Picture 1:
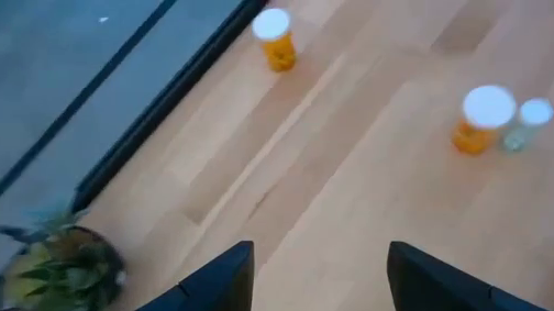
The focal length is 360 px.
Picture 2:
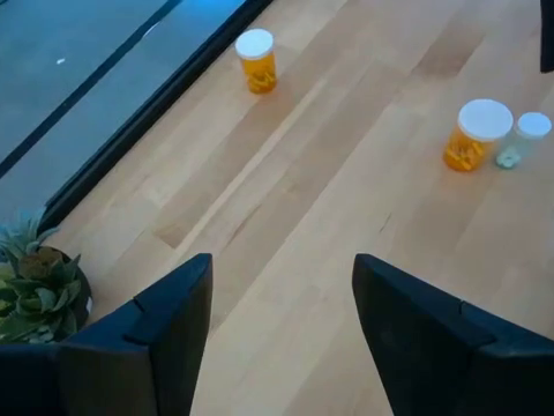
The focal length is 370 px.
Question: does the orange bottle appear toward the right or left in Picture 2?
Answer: right

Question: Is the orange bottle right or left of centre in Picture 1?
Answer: right

